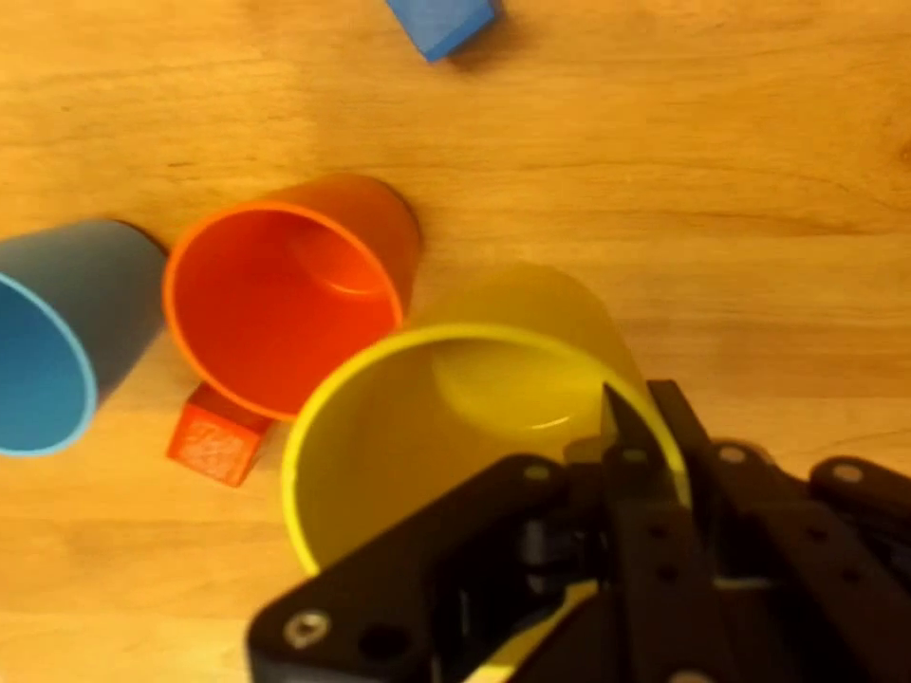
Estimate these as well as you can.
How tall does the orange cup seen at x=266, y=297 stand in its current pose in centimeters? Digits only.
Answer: 8.7
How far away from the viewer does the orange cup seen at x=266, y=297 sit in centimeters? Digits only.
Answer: 26.7
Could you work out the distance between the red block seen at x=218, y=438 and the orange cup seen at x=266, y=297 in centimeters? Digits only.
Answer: 9.1
